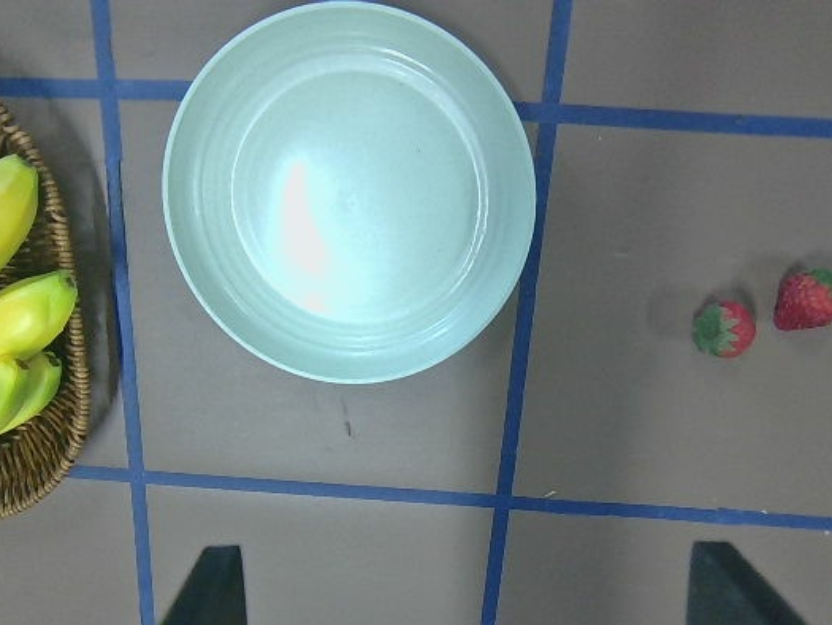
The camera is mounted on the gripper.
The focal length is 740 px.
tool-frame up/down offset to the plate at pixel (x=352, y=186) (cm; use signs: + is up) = +9.0
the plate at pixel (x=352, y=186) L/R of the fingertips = left
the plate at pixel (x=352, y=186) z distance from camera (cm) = 40.4
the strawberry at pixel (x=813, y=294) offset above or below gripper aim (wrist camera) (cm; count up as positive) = +3.4
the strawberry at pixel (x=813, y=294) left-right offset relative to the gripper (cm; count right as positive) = +19.6
